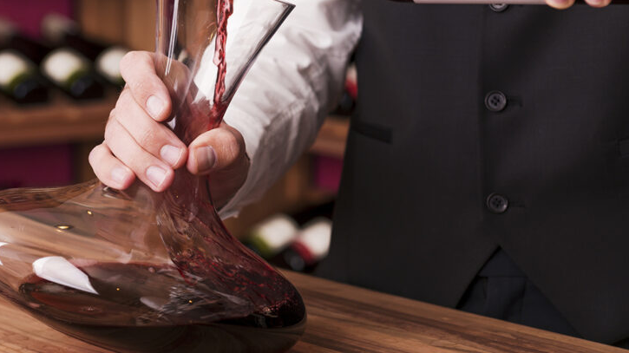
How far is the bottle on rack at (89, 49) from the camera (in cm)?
230.7
